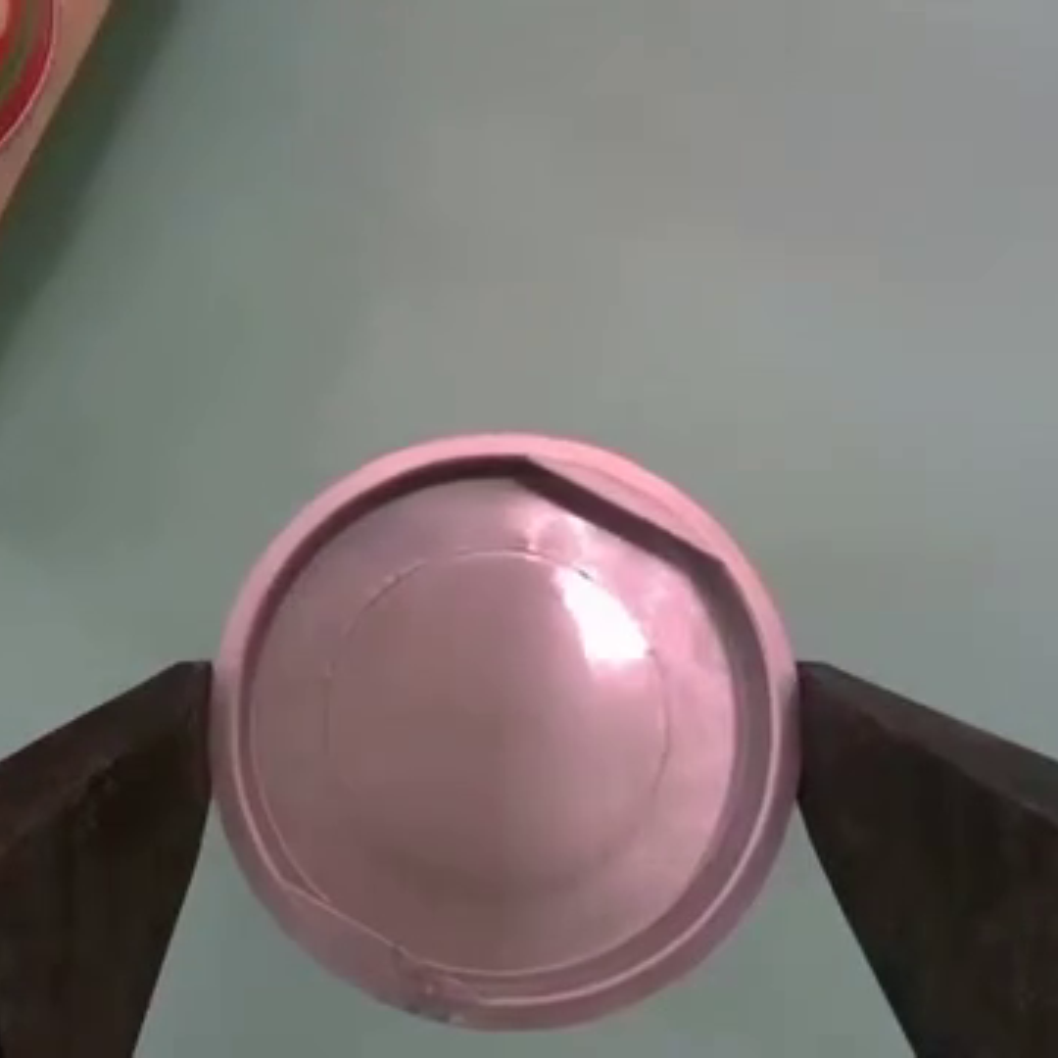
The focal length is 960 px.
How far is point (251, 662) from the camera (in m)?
0.093
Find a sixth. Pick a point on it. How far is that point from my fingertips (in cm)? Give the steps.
Where the fingertips would meet: at (505, 704), depth ≈ 11.0 cm
Sixth: at (495, 730), depth ≈ 9.3 cm
Ahead = object depth - fingertip depth = 9.3 - 11.0 = -1.7 cm
Right of the fingertips ≈ -0.2 cm
Down from the fingertips ≈ 0.0 cm
Distance = √(ahead² + right² + down²) = √((-1.7)² + (-0.2)² + 0.0²) = 1.7 cm
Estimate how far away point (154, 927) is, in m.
0.087
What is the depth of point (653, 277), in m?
0.198
